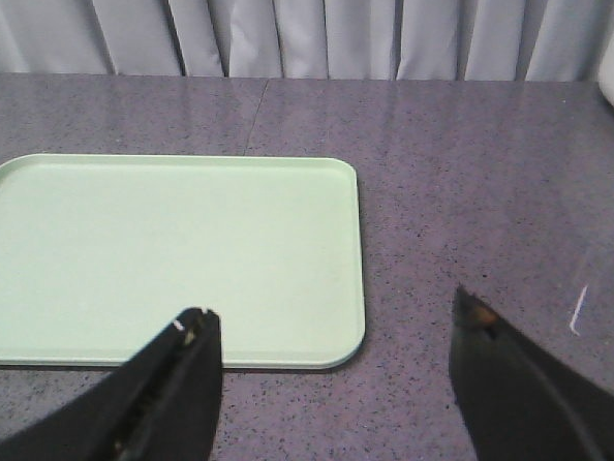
[INFO] side offset from the jaws to the tray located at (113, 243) (mm; positive means right): -192
[INFO] forward gap from the jaw tips along the approach axis to the tray (mm): 315
